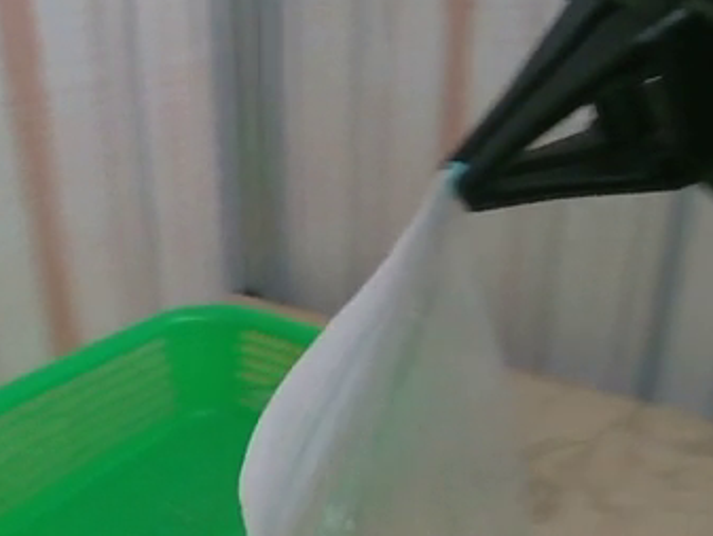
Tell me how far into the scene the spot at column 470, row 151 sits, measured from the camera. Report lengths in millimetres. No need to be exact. Roughly 313 millimetres.
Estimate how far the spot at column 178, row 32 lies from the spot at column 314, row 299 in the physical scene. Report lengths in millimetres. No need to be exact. Roughly 355 millimetres.
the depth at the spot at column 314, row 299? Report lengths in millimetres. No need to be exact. Roughly 1034 millimetres.
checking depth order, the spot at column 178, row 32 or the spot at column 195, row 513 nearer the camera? The spot at column 195, row 513.
